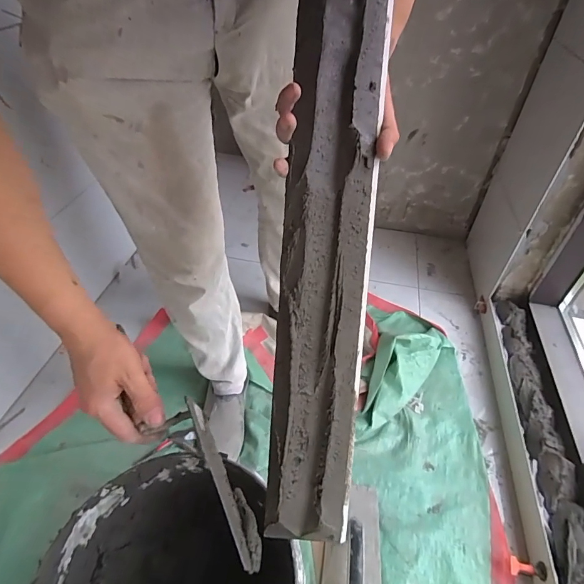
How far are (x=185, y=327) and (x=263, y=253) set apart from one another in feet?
0.97

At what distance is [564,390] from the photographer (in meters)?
0.98

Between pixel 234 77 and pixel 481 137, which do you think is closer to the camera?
pixel 234 77

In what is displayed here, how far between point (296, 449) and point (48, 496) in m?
0.69

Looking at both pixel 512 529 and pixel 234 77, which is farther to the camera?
pixel 512 529

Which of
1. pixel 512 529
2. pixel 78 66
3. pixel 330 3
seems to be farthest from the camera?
pixel 512 529

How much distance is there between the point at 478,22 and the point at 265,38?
0.90 meters

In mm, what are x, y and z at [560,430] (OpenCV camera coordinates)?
(660, 340, 932)

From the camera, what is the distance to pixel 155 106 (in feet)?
1.72

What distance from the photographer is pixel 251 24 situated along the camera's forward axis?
21.38 inches

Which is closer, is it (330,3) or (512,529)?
(330,3)

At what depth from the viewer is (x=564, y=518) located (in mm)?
803

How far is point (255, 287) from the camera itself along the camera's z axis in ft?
4.68

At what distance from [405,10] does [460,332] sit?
1025 mm

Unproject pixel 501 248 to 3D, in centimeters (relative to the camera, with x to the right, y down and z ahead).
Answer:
(65.1, -13.5, 117.3)

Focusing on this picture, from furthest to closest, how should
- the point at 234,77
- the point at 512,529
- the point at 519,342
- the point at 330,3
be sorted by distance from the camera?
the point at 519,342, the point at 512,529, the point at 234,77, the point at 330,3

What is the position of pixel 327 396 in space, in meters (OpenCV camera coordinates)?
(0.044, 0.124, 0.464)

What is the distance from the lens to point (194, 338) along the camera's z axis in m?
0.86

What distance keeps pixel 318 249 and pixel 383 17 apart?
0.855 ft

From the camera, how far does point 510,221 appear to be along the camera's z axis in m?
1.14

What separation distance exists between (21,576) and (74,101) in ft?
2.76

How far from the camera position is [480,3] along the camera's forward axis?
107.1cm

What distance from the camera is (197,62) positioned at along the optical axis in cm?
53.1
